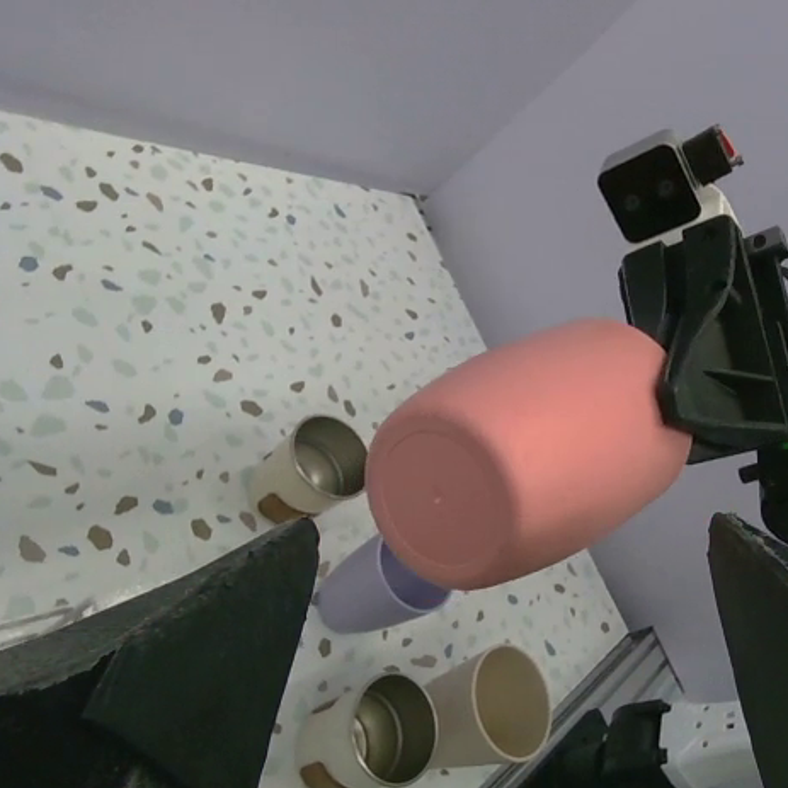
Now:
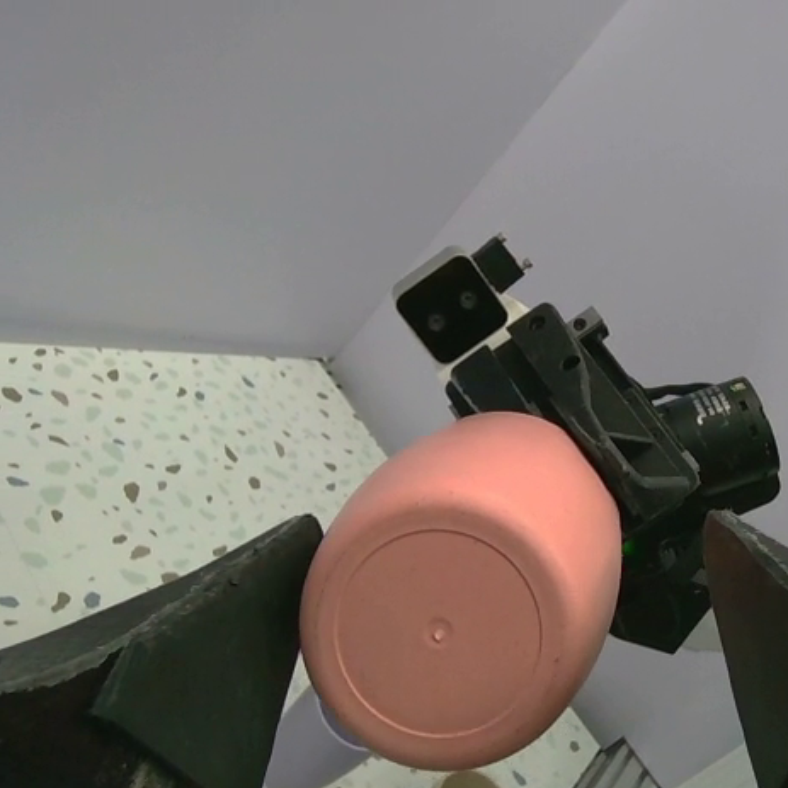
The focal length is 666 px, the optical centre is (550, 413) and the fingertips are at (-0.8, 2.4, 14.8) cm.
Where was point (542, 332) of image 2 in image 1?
[709, 245]
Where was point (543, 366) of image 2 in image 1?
[693, 281]
